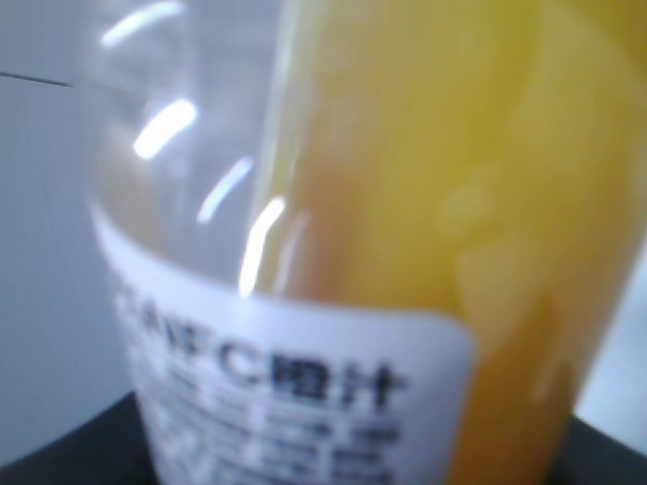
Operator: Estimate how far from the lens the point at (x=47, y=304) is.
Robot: The point at (x=47, y=304) sits about 408 mm away.
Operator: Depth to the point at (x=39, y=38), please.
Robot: It's roughly 479 mm from the lens.
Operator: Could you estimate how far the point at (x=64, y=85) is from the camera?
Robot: The point at (x=64, y=85) sits about 471 mm away.
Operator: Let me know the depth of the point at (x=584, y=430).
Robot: Somewhere near 75 mm.
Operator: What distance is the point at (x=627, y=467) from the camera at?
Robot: Approximately 64 mm.
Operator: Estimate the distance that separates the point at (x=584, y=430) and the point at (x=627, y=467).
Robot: Somewhere around 11 mm.
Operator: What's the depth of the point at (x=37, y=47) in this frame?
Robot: I'd estimate 476 mm.
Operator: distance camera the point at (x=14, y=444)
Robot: Roughly 369 mm.
